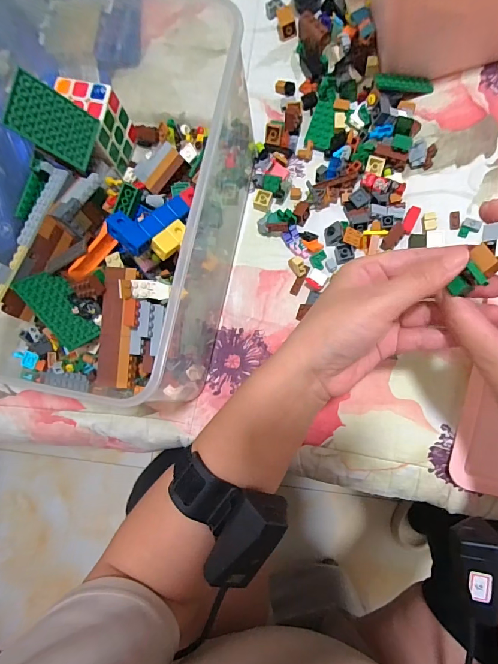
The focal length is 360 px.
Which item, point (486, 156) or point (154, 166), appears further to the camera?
point (154, 166)

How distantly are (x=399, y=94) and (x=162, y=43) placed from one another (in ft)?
0.885

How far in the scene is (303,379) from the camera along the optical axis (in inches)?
8.87

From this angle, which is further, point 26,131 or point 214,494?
point 26,131

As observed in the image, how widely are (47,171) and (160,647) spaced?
1.356ft

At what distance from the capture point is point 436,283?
208mm

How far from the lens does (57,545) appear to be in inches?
33.66

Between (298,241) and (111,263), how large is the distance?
0.607 ft

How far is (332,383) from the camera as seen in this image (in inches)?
9.20

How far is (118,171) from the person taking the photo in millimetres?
427

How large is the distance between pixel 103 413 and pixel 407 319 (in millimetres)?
304

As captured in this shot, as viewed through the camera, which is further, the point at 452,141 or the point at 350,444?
the point at 452,141

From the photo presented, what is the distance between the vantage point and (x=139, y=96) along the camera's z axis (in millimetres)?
451

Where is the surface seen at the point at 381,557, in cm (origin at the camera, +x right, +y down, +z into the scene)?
(28.9, 49.2, 66.8)

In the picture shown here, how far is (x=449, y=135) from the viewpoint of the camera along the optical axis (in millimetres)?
365

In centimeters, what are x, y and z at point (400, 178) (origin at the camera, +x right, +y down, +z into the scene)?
(15.1, -14.2, 36.4)

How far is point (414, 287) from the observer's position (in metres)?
0.206

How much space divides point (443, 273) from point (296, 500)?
0.677 meters

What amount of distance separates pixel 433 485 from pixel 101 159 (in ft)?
1.487

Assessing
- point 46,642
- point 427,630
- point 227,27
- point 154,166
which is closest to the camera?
point 46,642

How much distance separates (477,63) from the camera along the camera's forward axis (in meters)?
0.374

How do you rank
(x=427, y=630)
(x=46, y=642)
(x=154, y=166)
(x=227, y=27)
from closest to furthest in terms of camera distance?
1. (x=46, y=642)
2. (x=427, y=630)
3. (x=154, y=166)
4. (x=227, y=27)

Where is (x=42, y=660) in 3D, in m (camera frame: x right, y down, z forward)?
(-0.114, 0.184, 0.180)
